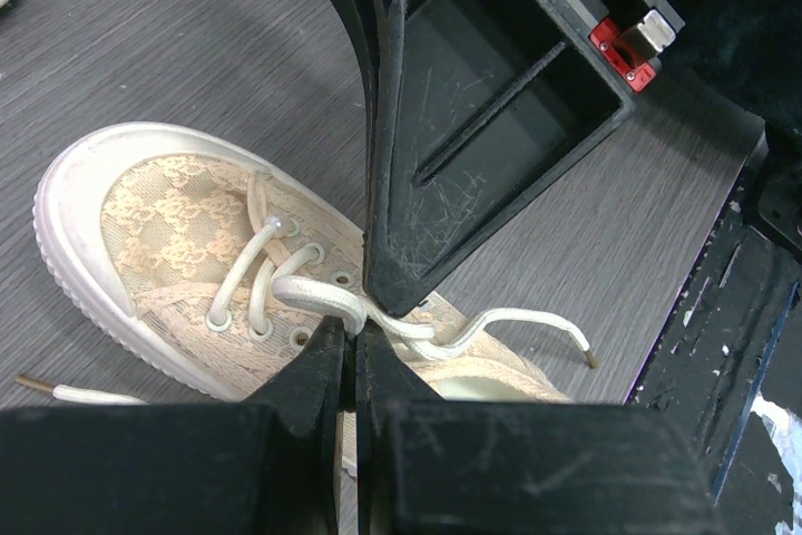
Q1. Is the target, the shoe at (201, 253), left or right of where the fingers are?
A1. left

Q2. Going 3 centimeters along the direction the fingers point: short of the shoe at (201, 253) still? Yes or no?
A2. Yes

